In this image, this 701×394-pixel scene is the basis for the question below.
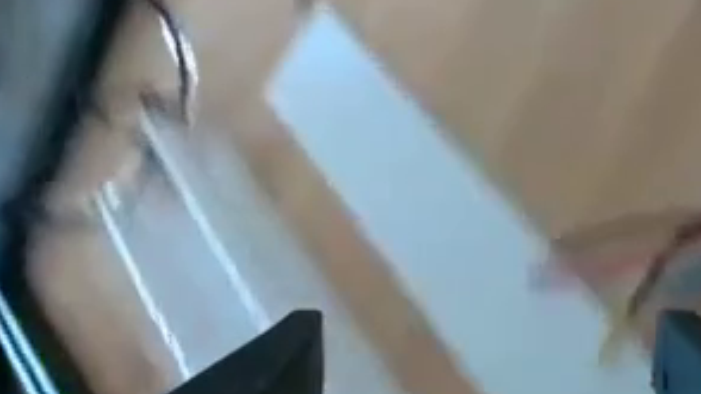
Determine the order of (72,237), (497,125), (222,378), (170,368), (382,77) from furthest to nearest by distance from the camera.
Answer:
1. (72,237)
2. (170,368)
3. (382,77)
4. (497,125)
5. (222,378)

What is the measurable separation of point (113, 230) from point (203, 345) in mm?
126

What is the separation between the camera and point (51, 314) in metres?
0.486

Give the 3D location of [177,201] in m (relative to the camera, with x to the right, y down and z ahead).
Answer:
(-0.086, 0.003, 0.398)

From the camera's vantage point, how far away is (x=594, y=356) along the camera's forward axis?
0.803 feet

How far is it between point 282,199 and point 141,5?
0.619 ft

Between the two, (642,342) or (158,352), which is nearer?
(642,342)

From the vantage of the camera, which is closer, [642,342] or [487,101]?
[642,342]

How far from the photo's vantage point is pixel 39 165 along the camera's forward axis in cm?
51.6

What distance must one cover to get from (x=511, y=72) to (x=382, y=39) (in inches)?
2.76

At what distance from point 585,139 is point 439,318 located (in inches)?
3.35

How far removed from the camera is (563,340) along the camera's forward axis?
252 millimetres

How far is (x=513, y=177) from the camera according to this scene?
0.278 m

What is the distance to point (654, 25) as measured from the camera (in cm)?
24.9

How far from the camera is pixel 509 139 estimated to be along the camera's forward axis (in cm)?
28.2

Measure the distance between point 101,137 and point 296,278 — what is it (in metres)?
0.205

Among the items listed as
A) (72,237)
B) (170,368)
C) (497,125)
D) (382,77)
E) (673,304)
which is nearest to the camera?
(673,304)

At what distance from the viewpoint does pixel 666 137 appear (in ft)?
0.789

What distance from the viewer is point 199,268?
361 mm

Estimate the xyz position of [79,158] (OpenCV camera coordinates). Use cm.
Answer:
(-16.4, -2.3, 48.7)

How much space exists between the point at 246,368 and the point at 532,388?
19.1cm

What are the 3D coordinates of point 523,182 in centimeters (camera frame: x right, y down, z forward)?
(6.3, -0.5, 27.5)

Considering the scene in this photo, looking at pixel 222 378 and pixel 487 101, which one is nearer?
pixel 222 378
